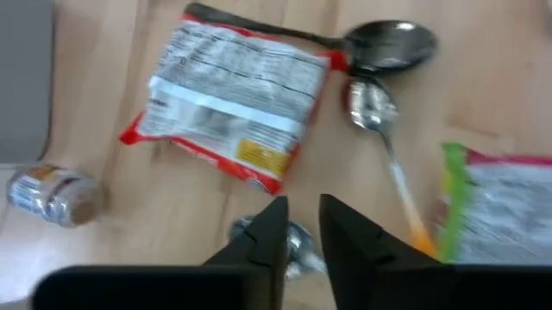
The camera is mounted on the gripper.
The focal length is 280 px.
Prompt: Distance the end effector must still advance to draw level with the orange-handled spoon @ column 379, row 129? Give it in centimeters.
Response: 8.8

Prompt: how far to the dark spoon @ column 389, row 47 from the fingertips
Give it in centimeters.
Response: 13.1

Prompt: Looking at the image, is the orange-handled spoon @ column 379, row 129 situated on the gripper's left or right?
Response: right

